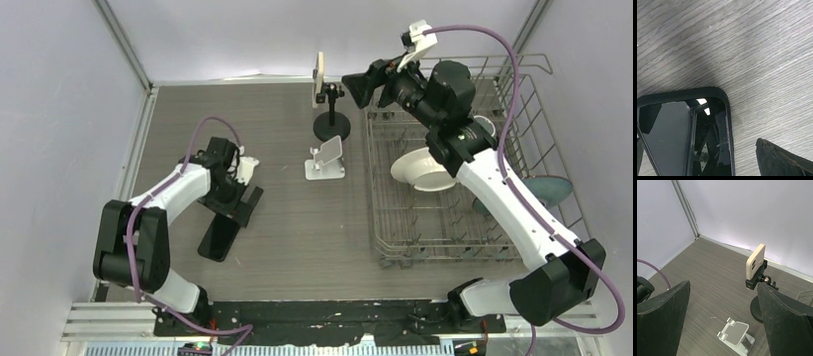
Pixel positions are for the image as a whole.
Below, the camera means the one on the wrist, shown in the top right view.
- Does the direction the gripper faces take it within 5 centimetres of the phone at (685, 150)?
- Yes
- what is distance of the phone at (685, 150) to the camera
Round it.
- 17 centimetres
